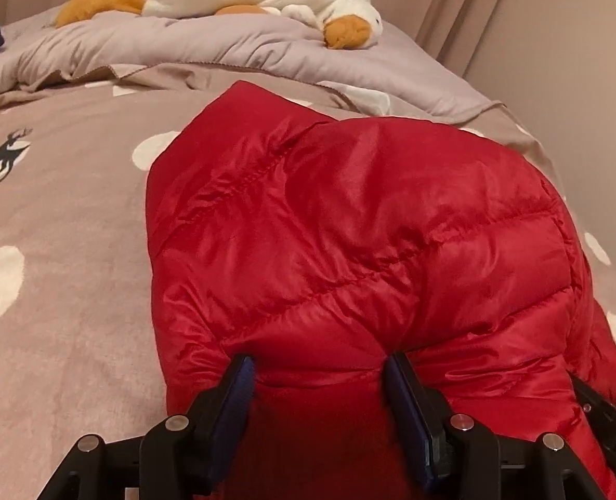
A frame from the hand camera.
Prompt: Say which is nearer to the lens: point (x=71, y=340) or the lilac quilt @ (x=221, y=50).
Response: Point (x=71, y=340) is nearer.

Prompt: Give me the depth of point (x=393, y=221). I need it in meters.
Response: It's about 0.106 meters away.

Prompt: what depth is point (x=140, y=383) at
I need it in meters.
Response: I'd say 0.122 meters.

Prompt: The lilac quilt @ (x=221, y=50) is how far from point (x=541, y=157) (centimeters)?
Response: I get 60.8 centimeters.

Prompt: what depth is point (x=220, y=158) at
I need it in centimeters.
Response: Maybe 13.3 centimeters.

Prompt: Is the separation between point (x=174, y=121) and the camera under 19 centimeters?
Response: no

